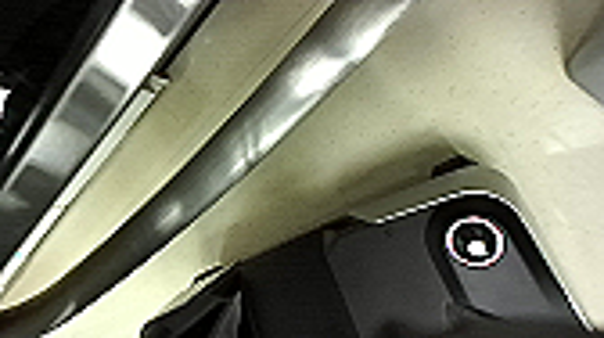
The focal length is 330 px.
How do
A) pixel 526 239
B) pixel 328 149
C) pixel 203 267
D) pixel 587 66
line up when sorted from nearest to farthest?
pixel 526 239, pixel 587 66, pixel 328 149, pixel 203 267

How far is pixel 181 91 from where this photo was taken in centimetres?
87.0

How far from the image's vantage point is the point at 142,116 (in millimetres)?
933

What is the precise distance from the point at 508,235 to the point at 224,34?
0.74 m

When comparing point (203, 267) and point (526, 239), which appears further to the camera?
point (203, 267)

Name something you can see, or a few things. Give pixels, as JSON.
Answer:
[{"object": "shiny steel bar", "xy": [271, 116]}]

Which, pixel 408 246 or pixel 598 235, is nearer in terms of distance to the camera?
pixel 408 246

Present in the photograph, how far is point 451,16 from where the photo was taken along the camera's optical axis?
615 mm

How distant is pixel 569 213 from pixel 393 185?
0.30 meters

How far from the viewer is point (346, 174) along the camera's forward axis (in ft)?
2.31

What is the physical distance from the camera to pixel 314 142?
73.1 centimetres

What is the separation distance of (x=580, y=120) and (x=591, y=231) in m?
0.19

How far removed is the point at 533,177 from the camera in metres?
0.57

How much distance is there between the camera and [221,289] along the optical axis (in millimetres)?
536

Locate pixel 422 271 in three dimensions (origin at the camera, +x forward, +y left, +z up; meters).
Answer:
(0.371, -0.138, -0.117)

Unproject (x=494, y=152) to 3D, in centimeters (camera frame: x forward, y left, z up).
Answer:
(59.7, -35.5, 3.0)

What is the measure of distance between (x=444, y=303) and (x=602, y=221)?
396mm

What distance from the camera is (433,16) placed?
0.63 meters
